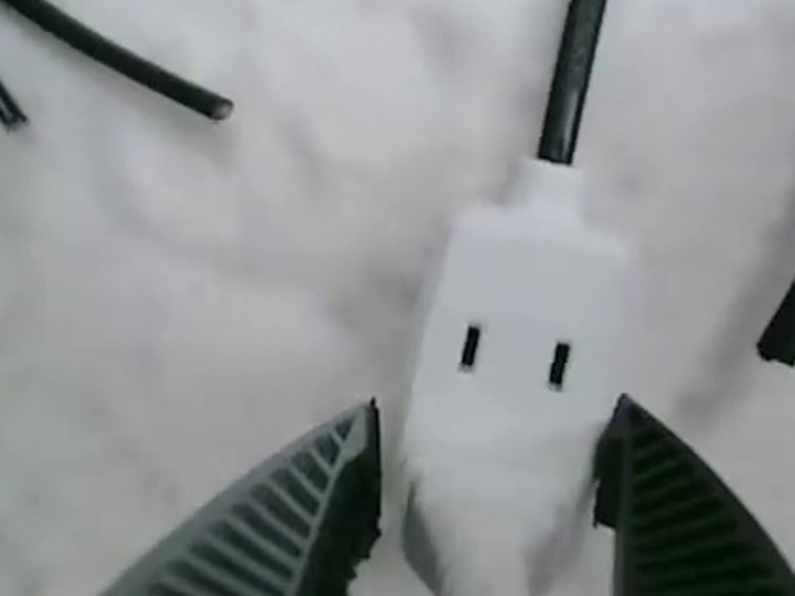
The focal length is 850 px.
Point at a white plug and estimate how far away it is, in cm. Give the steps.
Location: (525, 361)
Edge pixels: (408, 395), (603, 426)
Size in pixels = sqrt((603 - 408)**2 + (426 - 395)**2) = 197 px
Real size ~ 2.6 cm
Distance from the camera = focal length * real size / size in pixels = 850 * 2.6 / 197 = 11.2 cm
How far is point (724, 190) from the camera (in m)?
0.126
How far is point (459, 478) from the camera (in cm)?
10.6
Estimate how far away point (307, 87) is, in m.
0.129
